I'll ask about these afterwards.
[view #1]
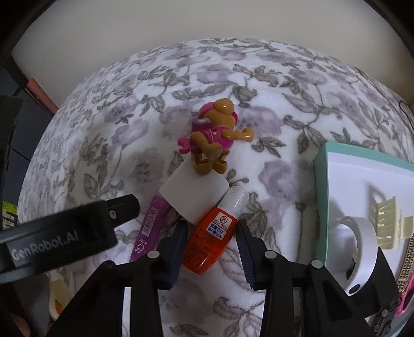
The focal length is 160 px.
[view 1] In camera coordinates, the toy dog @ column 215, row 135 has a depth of 116 millimetres.
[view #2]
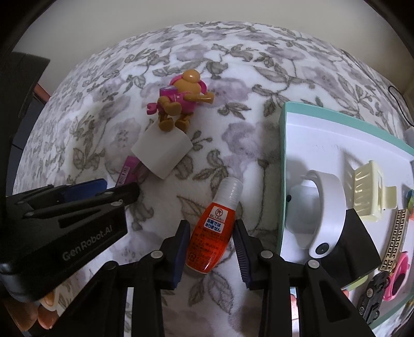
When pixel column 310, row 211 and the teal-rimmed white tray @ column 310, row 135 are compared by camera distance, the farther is the teal-rimmed white tray @ column 310, row 135.
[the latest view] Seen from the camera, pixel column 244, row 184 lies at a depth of 134 millimetres.
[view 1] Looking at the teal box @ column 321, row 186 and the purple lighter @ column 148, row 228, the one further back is the purple lighter.
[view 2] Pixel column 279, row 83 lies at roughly 156 millimetres from the camera.
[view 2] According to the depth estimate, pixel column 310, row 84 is 149 millimetres from the camera.
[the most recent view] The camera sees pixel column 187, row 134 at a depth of 156 millimetres.
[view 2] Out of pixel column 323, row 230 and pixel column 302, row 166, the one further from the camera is pixel column 302, row 166.
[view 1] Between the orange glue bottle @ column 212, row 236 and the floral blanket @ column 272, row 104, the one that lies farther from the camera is the floral blanket.
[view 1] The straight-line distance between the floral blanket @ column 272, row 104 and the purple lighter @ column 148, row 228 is 190 millimetres.
